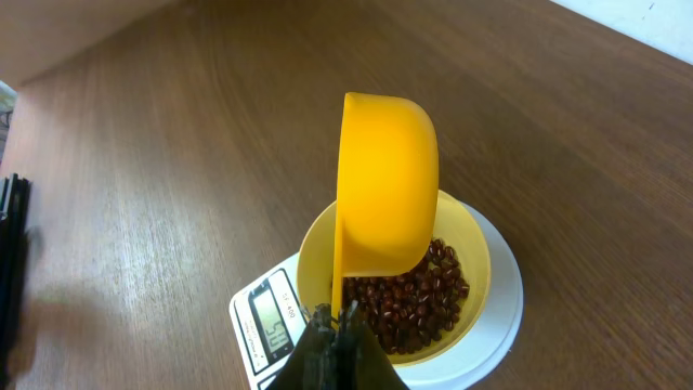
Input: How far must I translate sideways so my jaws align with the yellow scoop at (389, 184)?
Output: right: 1.3 centimeters
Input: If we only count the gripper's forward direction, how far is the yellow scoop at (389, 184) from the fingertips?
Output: 1.9 centimeters
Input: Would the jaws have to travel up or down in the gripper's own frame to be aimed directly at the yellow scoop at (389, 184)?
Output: up
